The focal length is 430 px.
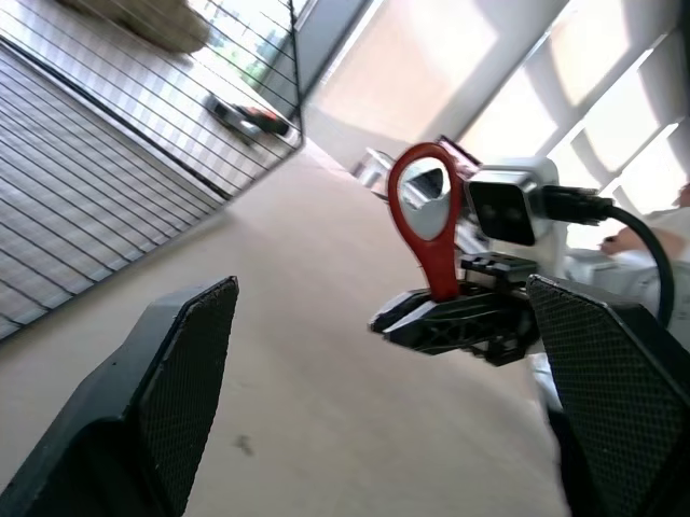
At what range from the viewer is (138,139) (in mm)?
309

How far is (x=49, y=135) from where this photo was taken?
240 millimetres

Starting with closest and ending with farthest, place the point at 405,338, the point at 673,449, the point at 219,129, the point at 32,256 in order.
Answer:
the point at 673,449
the point at 32,256
the point at 405,338
the point at 219,129

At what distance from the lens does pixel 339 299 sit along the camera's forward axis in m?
0.304

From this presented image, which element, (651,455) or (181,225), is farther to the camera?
(181,225)

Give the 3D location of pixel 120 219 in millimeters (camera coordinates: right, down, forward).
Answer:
(-117, -21, 219)

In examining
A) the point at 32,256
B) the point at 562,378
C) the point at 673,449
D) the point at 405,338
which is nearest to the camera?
the point at 673,449

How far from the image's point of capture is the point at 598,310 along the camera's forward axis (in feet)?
0.247

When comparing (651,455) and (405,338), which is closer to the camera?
(651,455)

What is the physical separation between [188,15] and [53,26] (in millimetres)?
201

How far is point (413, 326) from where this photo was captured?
8.38 inches

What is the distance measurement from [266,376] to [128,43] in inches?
18.64

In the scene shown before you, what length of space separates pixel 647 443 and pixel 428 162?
15.9 cm

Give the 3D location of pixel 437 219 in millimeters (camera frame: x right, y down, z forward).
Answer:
(46, -20, 213)

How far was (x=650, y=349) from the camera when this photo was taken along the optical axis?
2.57 inches

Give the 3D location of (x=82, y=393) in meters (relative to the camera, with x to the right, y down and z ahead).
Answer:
(-0.038, 0.019, 0.060)

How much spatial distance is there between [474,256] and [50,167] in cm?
23.6

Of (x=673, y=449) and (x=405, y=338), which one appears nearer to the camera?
(x=673, y=449)

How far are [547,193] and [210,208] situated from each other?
0.695 ft

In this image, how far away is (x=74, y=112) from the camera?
0.281 metres

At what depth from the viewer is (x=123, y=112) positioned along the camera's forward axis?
32.6 centimetres

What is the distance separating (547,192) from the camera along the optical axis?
0.215 metres

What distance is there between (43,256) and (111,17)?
1.401ft
